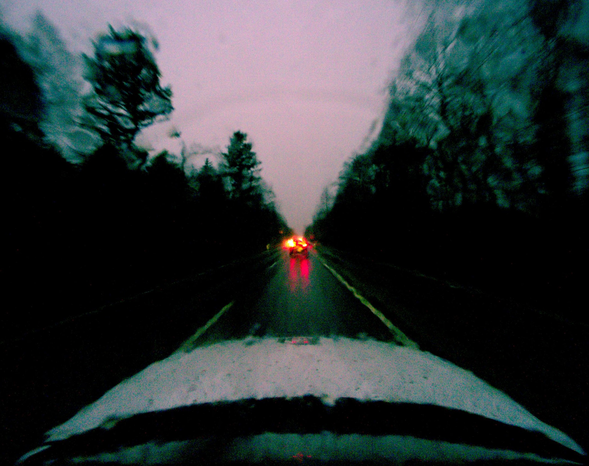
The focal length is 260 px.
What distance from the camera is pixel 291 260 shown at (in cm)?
2346

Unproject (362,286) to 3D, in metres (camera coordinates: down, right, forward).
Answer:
(1.78, 2.25, 8.61)

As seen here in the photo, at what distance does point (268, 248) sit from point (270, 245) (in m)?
0.60

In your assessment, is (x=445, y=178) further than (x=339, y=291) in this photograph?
Yes

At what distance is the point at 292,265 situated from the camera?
2338cm

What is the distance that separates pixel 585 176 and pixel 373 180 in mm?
19979

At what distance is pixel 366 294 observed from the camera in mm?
6956

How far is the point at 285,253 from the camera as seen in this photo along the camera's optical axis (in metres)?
23.5

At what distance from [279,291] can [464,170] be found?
12304mm

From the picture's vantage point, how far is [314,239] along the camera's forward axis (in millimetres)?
49387

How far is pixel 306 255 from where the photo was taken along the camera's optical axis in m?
23.4

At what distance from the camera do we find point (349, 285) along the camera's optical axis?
8.48 m

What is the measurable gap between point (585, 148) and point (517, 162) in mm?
2103

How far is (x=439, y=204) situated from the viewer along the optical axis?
57.1ft

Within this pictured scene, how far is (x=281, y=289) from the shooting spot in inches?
312

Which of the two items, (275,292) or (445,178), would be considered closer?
(275,292)

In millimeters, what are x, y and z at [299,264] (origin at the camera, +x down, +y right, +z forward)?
(2815, 510, 23459)

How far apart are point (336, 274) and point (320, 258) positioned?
33.4 feet

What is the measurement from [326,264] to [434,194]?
9.27 m

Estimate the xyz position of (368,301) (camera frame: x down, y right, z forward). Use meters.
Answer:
(1.71, 1.88, 6.54)
